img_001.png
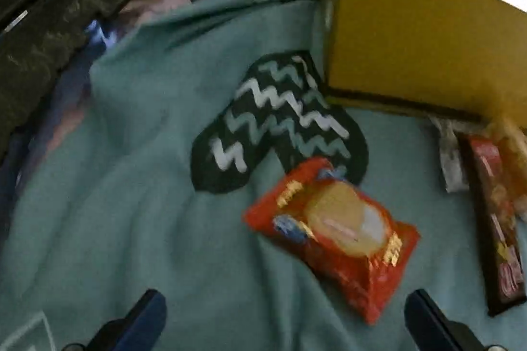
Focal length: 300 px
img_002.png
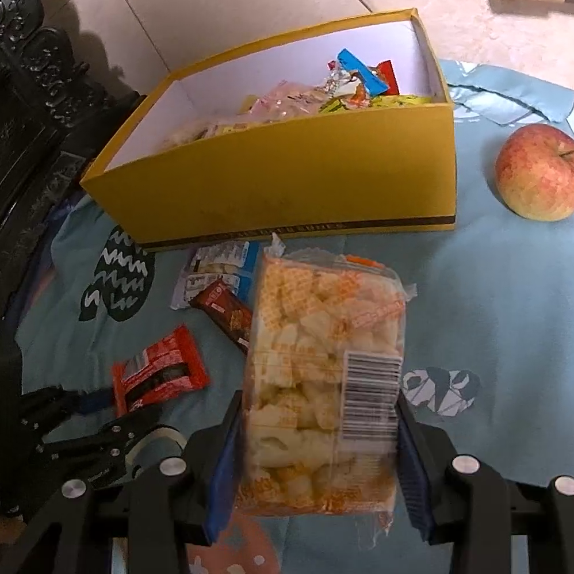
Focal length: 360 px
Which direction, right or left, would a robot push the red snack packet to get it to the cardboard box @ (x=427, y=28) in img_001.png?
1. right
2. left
1. right
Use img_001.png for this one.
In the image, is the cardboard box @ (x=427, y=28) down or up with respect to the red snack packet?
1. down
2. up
2. up
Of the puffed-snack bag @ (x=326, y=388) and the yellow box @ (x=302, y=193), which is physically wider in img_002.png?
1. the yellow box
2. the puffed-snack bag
1. the yellow box
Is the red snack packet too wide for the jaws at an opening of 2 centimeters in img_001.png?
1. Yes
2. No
1. Yes
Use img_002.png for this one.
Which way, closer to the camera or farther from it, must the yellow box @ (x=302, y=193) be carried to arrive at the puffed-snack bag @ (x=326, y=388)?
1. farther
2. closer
2. closer
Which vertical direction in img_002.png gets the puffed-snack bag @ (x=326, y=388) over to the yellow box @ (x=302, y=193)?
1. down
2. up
2. up
